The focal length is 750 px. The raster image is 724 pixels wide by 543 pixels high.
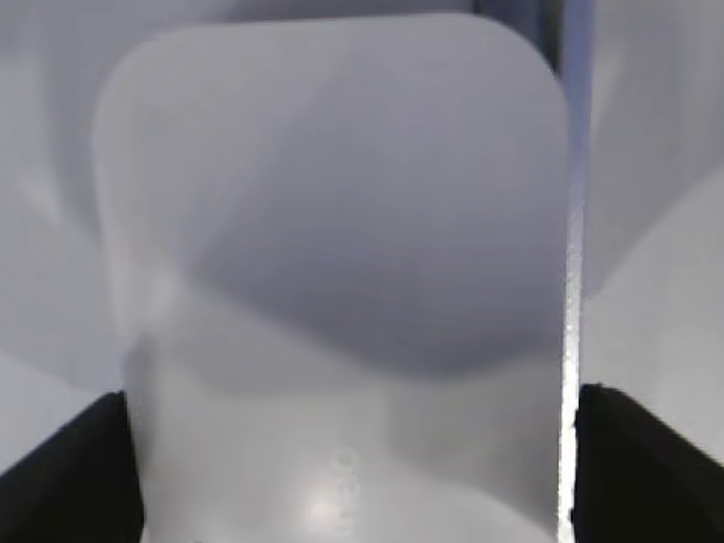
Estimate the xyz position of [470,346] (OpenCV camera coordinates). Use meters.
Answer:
(0.015, 0.011, 0.105)

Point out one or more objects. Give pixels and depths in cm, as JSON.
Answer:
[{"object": "eraser", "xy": [337, 292], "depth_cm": 10.3}]

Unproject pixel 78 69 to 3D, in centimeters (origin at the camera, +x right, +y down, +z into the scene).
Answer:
(-4.6, -3.3, 12.3)

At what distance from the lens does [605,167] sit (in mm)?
136

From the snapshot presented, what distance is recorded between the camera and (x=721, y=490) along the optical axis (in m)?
0.09

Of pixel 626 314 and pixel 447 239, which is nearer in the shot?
pixel 447 239

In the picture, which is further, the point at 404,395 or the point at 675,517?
the point at 404,395

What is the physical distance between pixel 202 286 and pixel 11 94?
0.05 m

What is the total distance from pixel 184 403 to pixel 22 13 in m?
0.07

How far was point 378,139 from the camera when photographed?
99 millimetres

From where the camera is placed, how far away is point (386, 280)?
0.10 meters

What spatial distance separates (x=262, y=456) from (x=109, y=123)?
52mm

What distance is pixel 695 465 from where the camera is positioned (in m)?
0.09

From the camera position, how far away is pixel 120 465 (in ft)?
0.35

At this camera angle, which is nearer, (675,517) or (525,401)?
(675,517)

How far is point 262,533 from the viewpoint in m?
0.12

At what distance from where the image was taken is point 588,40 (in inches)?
5.04
